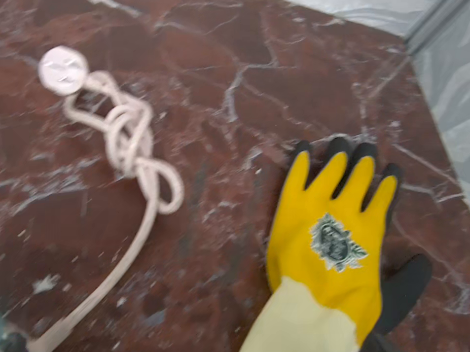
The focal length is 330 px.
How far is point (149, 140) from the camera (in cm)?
27.6
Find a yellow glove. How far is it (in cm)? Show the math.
Position in the image: (312, 326)
Edge pixels: (268, 277), (381, 309)
Apparent span = sqrt((381 - 268)^2 + (309 - 277)^2) = 117 px
Real span ≈ 8.3 cm
Distance = focal length * real span / apparent span = 330 * 8.3 / 117 = 23.4 cm
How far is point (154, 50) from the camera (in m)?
0.358
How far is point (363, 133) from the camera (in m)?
0.376
